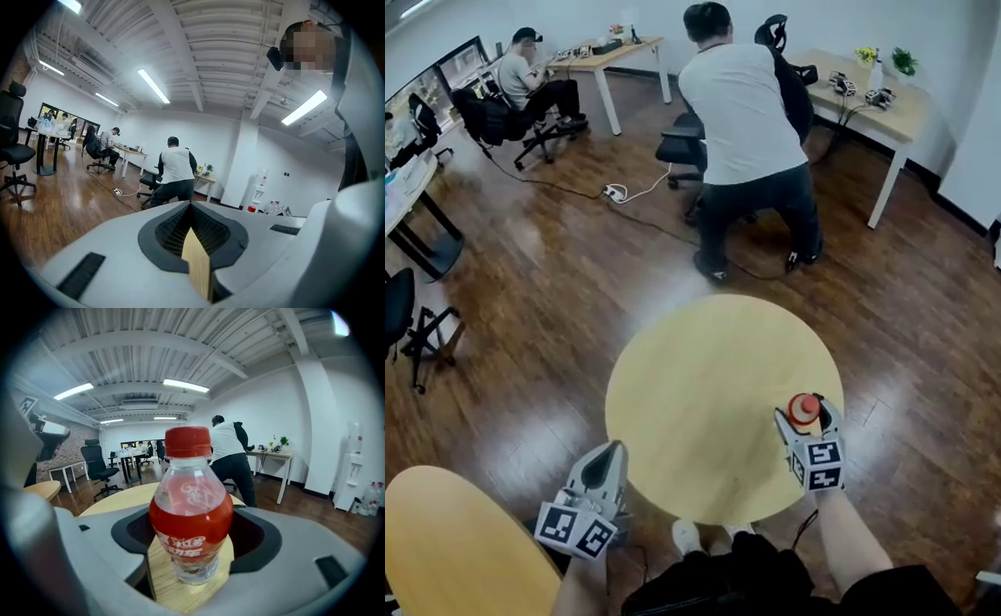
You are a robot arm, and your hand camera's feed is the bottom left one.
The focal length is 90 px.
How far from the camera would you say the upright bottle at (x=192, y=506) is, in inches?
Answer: Maybe 2.5 in.
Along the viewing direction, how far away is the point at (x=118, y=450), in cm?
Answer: The camera is 178.9 cm from the point at (x=118, y=450).
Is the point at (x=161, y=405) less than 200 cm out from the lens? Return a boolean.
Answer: False
